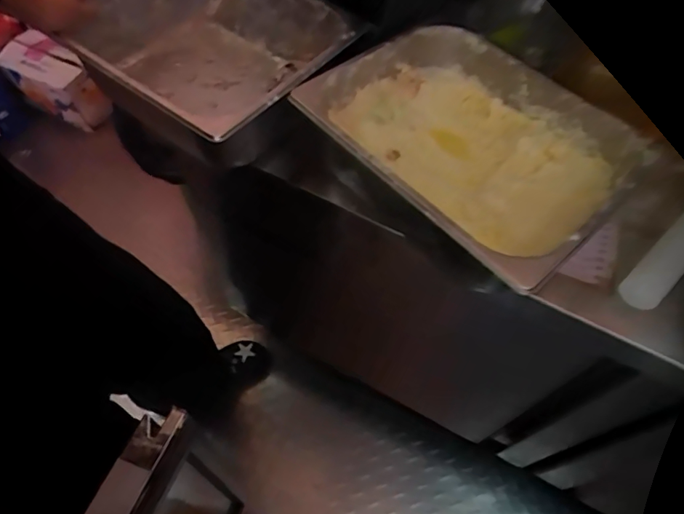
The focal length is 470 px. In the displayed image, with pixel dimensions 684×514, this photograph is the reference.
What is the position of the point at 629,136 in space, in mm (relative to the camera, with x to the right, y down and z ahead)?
(302, -127, 500)

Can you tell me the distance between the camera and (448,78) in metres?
0.606

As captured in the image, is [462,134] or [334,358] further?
[334,358]

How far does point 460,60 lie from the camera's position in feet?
1.883

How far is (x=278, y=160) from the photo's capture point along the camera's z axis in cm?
55.1

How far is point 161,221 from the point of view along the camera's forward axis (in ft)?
5.411

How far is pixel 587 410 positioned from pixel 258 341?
816mm

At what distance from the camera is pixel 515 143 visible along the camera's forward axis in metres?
0.536

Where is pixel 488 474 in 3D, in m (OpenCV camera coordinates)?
(0.345, 0.510, 1.115)

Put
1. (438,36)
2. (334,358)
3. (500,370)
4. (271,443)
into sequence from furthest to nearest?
1. (271,443)
2. (334,358)
3. (500,370)
4. (438,36)

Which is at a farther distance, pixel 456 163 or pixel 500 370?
pixel 500 370

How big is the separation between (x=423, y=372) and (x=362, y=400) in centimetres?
36.2

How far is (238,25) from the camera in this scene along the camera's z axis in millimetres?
690

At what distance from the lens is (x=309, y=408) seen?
118.4 cm

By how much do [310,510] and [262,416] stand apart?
23.8 cm

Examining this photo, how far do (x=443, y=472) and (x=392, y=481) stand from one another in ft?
0.399

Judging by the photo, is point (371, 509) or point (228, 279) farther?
point (228, 279)

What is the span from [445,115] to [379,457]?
858 mm

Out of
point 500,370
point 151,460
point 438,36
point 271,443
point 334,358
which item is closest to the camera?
point 151,460

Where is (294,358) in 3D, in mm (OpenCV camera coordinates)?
(-123, 265, 1238)

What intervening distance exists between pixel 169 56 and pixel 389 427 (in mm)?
931

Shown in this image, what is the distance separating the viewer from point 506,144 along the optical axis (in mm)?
548

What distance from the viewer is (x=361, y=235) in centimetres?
60.0
